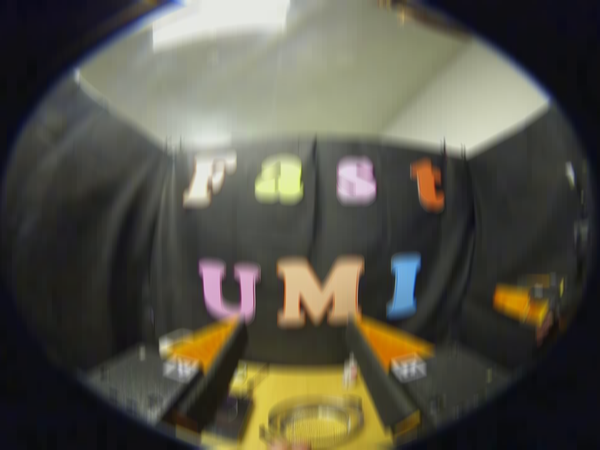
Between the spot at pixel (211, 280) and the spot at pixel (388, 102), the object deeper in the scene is the spot at pixel (388, 102).
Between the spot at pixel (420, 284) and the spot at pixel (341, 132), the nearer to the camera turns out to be the spot at pixel (420, 284).
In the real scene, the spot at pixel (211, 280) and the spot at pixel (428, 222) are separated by 98.0 cm, point to point.
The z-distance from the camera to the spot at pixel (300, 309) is 72.9 cm.
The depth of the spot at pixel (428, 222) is 73.1 cm.
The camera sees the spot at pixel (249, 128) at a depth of 210.6 cm.
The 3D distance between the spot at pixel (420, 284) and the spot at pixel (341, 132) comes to 200.0 cm.
